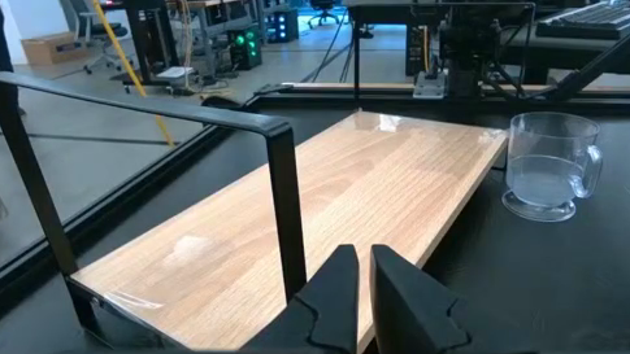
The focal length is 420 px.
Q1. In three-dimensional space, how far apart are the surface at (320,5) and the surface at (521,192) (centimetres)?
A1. 465.9 cm

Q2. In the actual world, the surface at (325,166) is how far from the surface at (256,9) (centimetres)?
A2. 450.4 cm

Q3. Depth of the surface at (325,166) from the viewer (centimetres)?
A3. 41.8 cm

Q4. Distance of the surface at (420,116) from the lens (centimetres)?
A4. 67.0 cm

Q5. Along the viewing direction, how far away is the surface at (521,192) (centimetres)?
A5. 40.2 cm

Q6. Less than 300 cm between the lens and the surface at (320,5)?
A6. Nope

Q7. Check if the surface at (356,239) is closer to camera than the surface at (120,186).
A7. Yep

